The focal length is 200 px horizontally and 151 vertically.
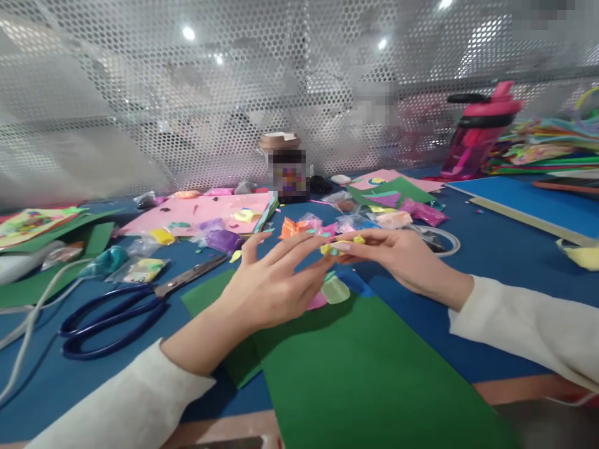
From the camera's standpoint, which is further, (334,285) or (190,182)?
(190,182)

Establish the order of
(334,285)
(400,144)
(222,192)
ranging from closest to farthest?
(334,285) → (222,192) → (400,144)

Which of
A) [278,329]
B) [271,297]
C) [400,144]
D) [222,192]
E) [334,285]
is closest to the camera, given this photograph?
[271,297]

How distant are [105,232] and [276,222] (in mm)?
358

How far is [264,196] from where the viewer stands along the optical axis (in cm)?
49.9

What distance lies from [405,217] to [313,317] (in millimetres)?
261

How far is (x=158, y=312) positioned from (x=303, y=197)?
373mm

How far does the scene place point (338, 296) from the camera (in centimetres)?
23.8

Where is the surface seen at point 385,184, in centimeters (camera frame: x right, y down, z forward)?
(20.5, -12.6, 48.8)

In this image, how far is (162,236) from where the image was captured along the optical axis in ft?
1.199

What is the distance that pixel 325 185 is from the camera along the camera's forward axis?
51.8cm

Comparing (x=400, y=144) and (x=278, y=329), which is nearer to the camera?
(x=278, y=329)

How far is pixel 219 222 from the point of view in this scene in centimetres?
39.3

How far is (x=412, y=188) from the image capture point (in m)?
0.443

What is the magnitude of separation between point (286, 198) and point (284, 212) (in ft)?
0.181

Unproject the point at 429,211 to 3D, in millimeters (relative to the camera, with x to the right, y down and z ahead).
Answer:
(234, -30, 372)

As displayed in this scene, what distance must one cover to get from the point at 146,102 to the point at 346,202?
523 millimetres

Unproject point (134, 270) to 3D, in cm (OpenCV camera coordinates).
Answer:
(-25.8, 9.4, 29.5)

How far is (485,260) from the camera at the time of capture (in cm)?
30.3

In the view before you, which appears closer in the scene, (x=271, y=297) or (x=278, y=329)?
(x=271, y=297)

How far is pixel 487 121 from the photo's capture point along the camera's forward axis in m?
0.454

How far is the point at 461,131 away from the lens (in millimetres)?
512

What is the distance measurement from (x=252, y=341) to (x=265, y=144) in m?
0.442
